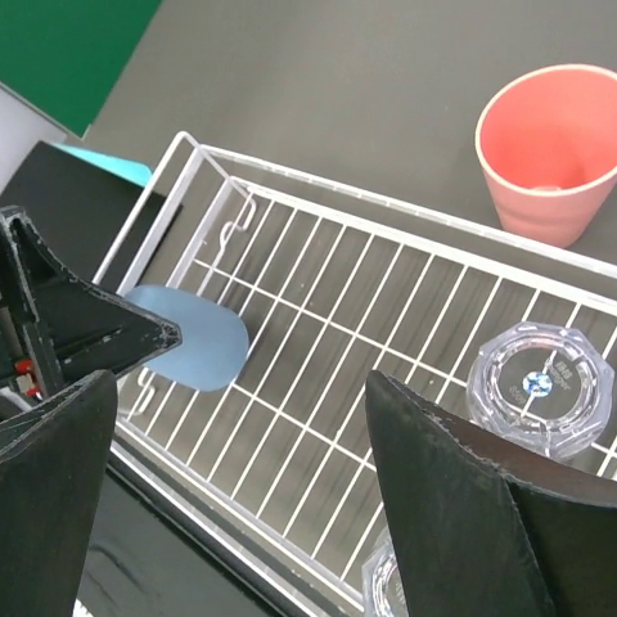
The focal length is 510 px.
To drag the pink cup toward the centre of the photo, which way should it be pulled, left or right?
Left
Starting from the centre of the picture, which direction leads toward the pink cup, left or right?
Right
